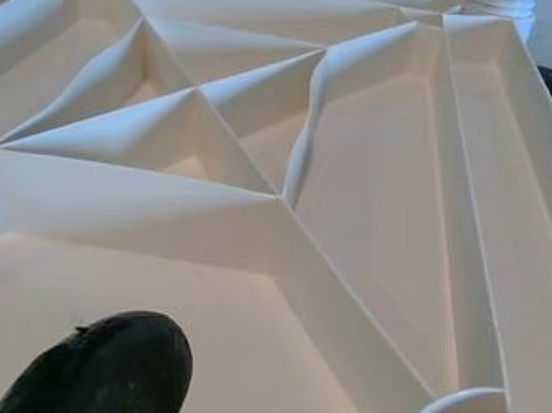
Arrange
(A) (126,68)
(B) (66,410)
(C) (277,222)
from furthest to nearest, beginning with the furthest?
(A) (126,68)
(C) (277,222)
(B) (66,410)

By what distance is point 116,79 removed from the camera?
305 millimetres

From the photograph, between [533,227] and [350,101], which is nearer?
[533,227]

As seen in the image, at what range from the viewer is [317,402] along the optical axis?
0.536ft

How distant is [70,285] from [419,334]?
105mm

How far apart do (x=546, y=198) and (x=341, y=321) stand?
12.5cm

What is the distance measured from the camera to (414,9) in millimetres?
407

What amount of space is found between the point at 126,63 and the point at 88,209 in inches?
4.83

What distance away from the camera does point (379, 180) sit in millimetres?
270

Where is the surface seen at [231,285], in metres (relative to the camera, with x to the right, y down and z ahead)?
(-0.014, 0.024, 0.204)

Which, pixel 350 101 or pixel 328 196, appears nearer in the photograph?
pixel 328 196

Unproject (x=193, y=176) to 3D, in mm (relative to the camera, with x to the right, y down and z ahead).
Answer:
(-31, -11, 256)

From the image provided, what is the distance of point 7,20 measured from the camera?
34.0 cm

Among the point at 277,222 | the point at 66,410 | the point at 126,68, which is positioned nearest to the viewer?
the point at 66,410

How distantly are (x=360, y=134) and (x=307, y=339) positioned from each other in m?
0.146

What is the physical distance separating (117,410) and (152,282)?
0.414 ft

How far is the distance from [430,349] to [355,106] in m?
0.184

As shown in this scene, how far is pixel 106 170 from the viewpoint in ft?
0.681

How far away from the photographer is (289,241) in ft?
0.675

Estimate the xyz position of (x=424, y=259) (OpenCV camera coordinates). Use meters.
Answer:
(0.050, 0.018, 0.220)

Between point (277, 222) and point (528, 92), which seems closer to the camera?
point (277, 222)

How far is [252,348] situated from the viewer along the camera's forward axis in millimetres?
180

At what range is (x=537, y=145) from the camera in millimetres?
293
